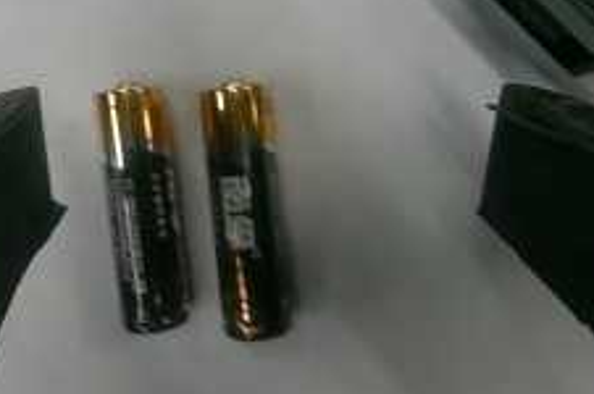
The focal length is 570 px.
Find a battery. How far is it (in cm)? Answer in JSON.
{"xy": [143, 200], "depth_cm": 11.2}
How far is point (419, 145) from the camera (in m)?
0.114
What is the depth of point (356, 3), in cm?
11.6
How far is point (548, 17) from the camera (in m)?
0.098
